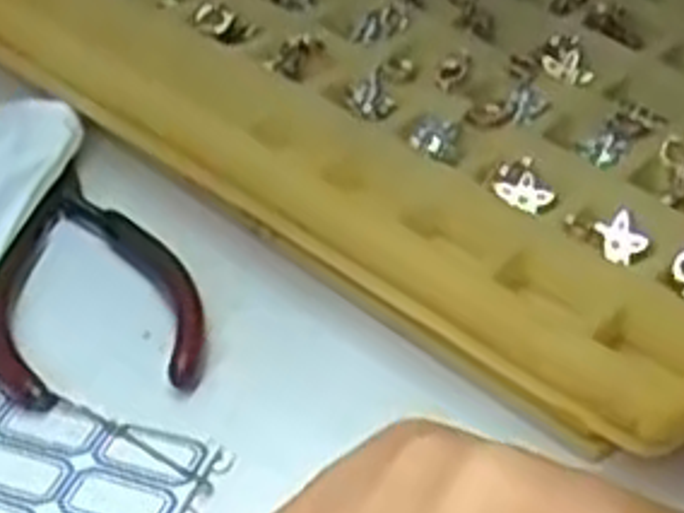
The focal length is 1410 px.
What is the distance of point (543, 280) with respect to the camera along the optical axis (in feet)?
0.99

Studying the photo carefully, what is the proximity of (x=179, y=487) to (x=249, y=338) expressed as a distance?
4.8cm

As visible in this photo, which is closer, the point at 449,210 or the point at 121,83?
the point at 449,210

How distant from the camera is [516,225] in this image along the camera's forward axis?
30.8 centimetres

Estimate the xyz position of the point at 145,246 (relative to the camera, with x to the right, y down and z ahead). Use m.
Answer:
(-0.047, -0.002, 0.349)

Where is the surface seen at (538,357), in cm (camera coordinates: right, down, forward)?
(4.0, 2.1, 28.3)

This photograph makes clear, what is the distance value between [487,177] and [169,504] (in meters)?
0.10

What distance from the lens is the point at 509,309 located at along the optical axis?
0.29 meters

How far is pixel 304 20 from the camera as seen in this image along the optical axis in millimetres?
373

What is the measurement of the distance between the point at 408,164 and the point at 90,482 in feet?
0.33

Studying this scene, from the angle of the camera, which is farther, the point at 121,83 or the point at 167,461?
the point at 121,83

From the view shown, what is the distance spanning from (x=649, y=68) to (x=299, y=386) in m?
0.12

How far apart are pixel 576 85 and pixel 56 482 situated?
6.31 inches

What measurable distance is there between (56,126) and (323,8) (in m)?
0.08

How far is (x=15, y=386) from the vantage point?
0.31 meters

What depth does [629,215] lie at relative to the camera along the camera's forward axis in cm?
30.4

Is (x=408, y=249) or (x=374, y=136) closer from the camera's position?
(x=408, y=249)

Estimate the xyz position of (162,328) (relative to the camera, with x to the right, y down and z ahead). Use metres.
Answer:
(-0.041, 0.017, 0.331)

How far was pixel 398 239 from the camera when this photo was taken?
302 mm

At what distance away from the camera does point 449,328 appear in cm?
29.8

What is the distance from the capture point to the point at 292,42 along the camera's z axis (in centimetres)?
36.0
